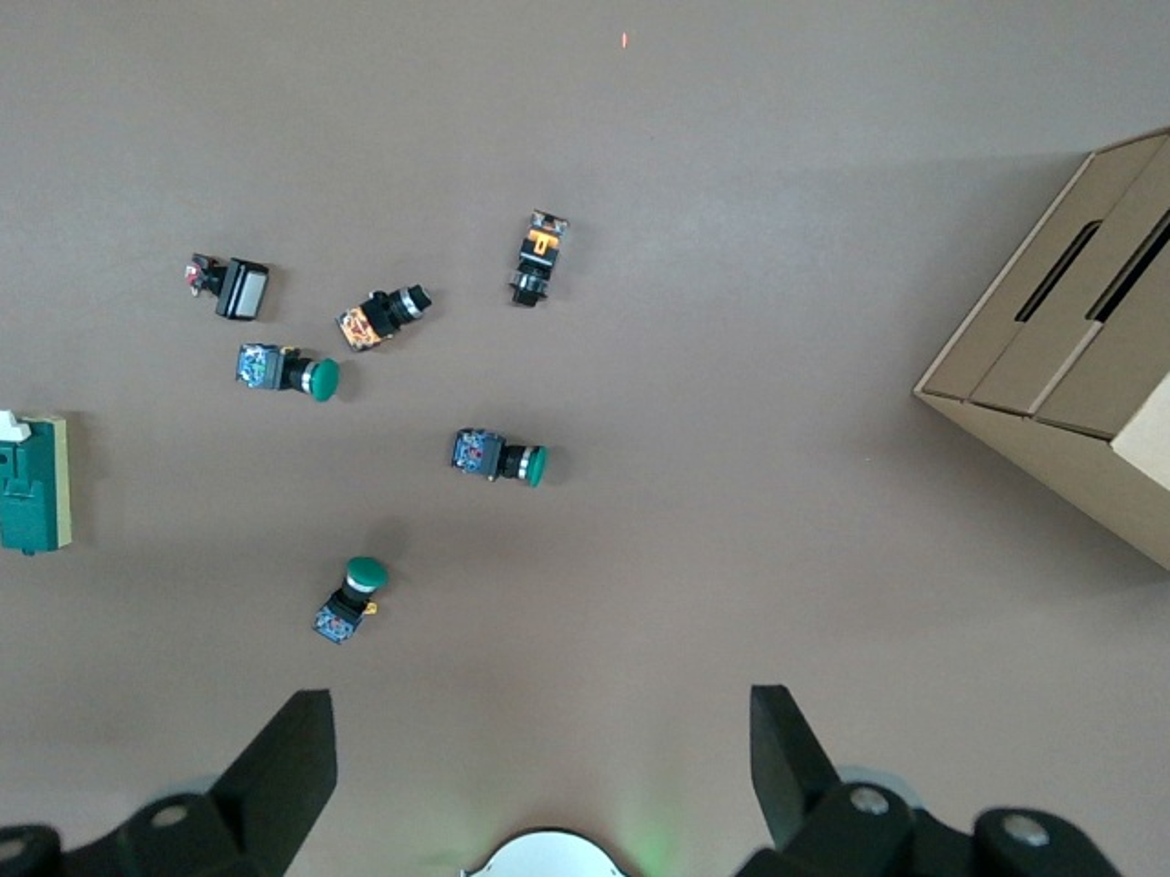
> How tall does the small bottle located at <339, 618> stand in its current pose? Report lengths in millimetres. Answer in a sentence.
Its top is 33 mm up.
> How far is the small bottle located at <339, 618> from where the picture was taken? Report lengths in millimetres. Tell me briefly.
642 mm or so.
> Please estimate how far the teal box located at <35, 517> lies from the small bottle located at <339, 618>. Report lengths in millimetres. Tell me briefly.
Roughly 284 mm in a straight line.
